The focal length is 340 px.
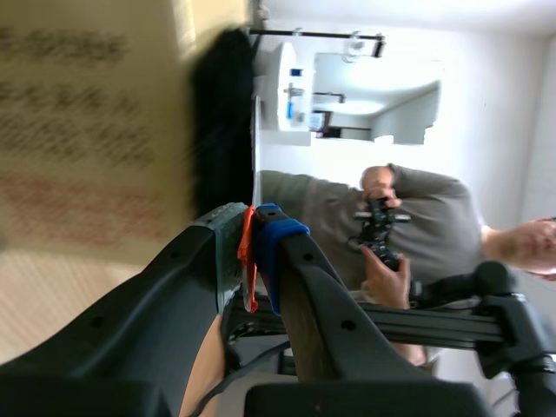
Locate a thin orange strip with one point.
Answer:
(248, 272)

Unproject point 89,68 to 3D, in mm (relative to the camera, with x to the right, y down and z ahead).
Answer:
(-56, -40, 96)

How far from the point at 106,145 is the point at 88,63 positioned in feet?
0.089

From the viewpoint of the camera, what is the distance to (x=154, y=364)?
2.70 inches

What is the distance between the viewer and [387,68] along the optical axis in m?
2.361

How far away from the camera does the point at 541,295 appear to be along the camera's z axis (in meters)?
2.088

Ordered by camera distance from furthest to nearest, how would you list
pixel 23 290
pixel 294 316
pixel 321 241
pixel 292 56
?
pixel 292 56
pixel 321 241
pixel 23 290
pixel 294 316

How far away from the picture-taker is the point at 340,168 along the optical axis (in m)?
2.463

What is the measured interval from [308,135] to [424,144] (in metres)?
0.853

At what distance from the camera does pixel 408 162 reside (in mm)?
2412

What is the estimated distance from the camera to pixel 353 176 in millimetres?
2467

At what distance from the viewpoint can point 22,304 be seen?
0.581ft

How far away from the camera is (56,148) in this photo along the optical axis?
0.382ft

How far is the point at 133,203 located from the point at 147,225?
11 mm

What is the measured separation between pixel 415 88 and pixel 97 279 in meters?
2.591

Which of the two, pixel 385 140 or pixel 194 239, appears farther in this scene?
pixel 385 140

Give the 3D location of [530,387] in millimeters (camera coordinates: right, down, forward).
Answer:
(501, 368, 679)

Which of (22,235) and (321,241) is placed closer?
(22,235)
